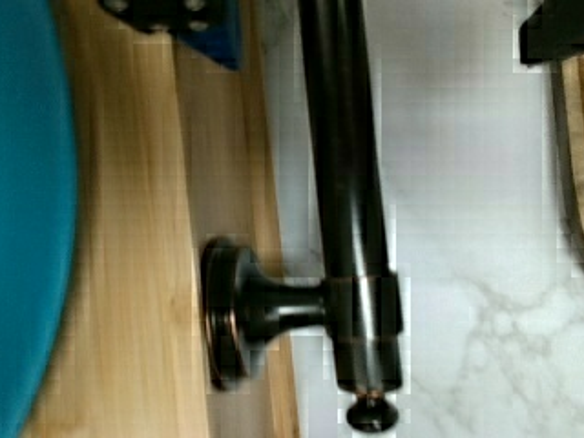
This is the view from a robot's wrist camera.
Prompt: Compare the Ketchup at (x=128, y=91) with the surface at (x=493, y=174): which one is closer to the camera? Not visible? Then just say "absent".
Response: absent

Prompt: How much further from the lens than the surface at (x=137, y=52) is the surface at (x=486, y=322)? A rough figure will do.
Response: 11 cm

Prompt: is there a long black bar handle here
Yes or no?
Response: Yes

